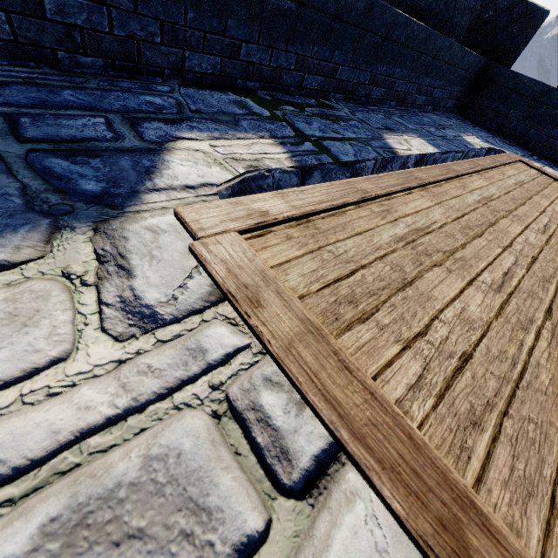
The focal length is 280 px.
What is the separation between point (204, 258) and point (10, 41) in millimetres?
2084

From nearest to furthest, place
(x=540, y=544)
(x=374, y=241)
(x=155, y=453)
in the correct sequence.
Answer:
(x=155, y=453)
(x=540, y=544)
(x=374, y=241)

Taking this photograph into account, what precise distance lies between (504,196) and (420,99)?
11.0 ft

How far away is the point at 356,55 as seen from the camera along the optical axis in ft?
11.4

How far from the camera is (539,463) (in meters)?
0.90

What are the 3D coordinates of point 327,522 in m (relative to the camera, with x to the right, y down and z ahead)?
(0.11, 0.55, 0.63)

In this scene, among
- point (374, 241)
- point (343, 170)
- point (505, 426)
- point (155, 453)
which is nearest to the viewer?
point (155, 453)

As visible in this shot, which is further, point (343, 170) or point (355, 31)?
point (355, 31)

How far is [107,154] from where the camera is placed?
1.37m

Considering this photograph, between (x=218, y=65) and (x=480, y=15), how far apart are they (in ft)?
21.0

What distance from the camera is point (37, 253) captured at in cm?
89

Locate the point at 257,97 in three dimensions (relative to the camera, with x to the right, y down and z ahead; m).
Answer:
(-0.21, -1.82, 2.80)

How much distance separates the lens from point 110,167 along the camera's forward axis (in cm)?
130

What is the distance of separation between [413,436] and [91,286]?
41.6 inches

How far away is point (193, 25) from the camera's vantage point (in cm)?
225

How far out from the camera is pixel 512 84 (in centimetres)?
567

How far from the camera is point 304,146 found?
88.1 inches

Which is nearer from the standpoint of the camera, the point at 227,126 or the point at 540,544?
the point at 540,544

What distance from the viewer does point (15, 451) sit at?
567 mm

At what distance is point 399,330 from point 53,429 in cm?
111

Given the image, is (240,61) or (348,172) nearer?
(348,172)

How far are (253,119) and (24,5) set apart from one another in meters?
1.49

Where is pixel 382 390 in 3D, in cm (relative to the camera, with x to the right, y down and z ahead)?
(34, 36, 91)
